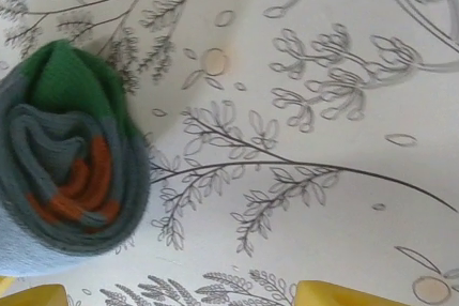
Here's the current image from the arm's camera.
left/right shift for the roll seen at column 62, row 165:
left: 3.6 cm
Image vertical correction to aim the jaws at the roll seen at column 62, row 165:
up
camera-to-roll seen at column 62, row 165 distance:
12.9 cm
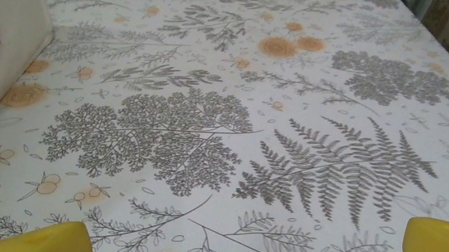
left/right shift for the box seen at column 11, row 10:
left: 17.8 cm
Image vertical correction to aim the jaws at the box seen at column 11, row 10:
up
camera-to-box seen at column 11, row 10 distance:
24.0 cm
